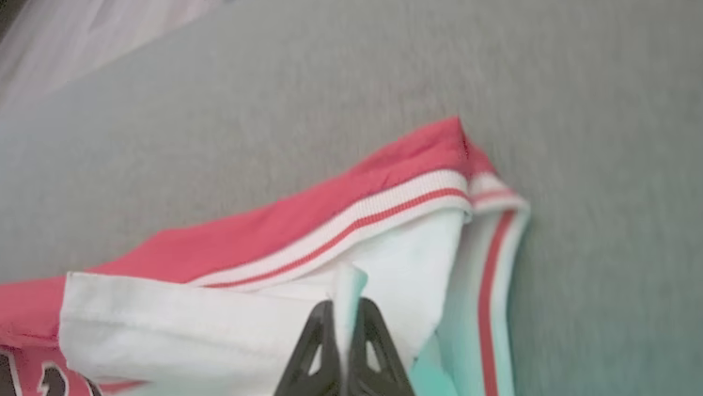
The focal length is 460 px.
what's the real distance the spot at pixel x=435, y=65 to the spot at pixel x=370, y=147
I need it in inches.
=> approx. 1.9 inches
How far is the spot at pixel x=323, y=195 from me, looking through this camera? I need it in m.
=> approx. 0.179 metres
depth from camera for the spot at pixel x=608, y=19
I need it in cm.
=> approx. 19.0 centimetres
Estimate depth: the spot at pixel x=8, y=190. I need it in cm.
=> approx. 35.9 centimetres
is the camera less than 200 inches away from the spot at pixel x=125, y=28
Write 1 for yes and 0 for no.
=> 1
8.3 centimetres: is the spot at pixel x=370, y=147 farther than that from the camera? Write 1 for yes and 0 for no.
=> 1
